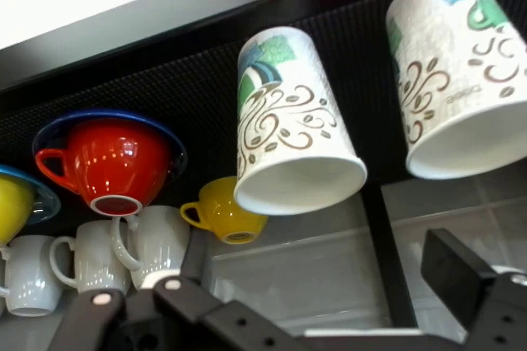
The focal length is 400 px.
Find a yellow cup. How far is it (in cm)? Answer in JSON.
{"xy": [235, 224], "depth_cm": 46.9}
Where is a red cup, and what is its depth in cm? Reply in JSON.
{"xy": [115, 155], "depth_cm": 33.3}
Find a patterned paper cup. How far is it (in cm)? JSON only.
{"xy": [486, 108], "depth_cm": 19.8}
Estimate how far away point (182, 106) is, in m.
0.343
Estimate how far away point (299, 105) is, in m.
0.242
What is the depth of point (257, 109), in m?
0.253
